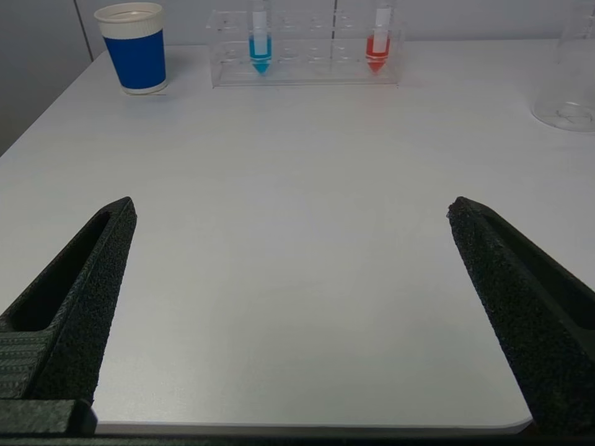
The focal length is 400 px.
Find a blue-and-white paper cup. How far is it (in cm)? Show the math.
Pixel: (131, 20)
Edges: (108, 50), (164, 46)
Apparent span = sqrt((164 - 108)^2 + (50 - 46)^2) = 56 px
Physical span ≈ 6.4 cm
Distance = focal length * physical span / apparent span = 400 * 6.4 / 56 = 45.7 cm
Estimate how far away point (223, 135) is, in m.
0.421
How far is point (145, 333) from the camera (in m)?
0.243
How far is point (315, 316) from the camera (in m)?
0.249
